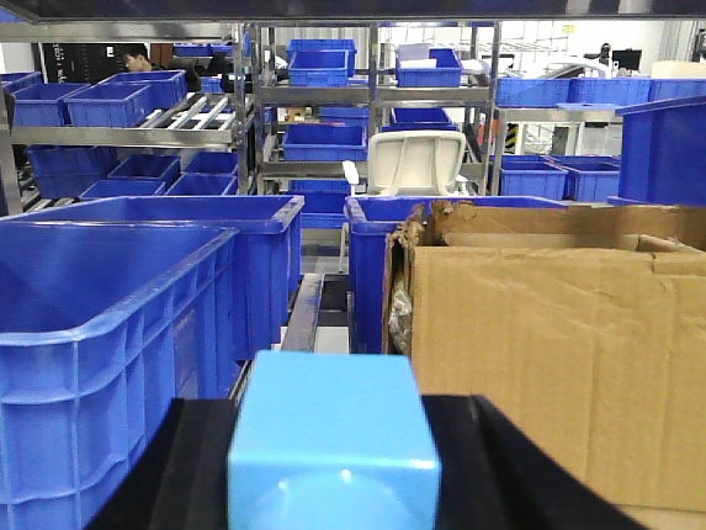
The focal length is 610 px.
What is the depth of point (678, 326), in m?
0.353
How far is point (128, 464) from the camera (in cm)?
33.6
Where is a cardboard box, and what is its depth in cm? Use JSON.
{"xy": [592, 344], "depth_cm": 36.3}
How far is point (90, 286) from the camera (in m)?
0.678
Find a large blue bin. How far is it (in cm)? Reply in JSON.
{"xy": [672, 136], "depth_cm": 86.0}
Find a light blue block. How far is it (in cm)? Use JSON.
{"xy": [334, 462], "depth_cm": 8.5}
